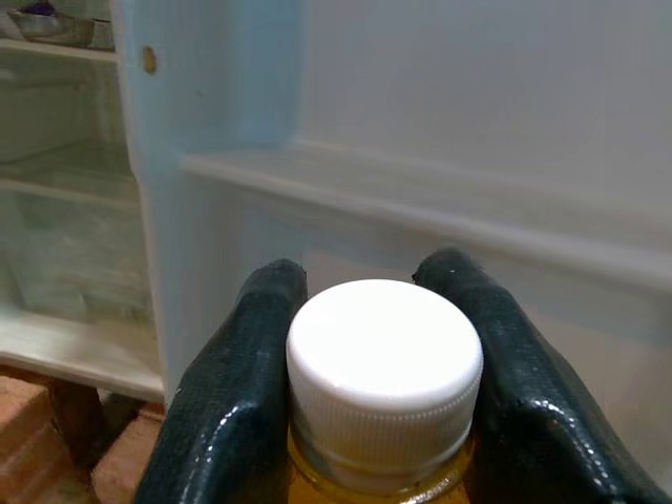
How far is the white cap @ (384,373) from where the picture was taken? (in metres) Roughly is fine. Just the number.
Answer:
0.06
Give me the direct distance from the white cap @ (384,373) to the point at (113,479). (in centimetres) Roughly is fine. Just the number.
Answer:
60
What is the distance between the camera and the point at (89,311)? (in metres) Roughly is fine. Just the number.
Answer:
0.66
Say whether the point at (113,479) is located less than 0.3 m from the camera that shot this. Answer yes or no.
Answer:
No.
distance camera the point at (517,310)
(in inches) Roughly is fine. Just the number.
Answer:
3
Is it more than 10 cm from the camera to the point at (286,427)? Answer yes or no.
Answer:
No.
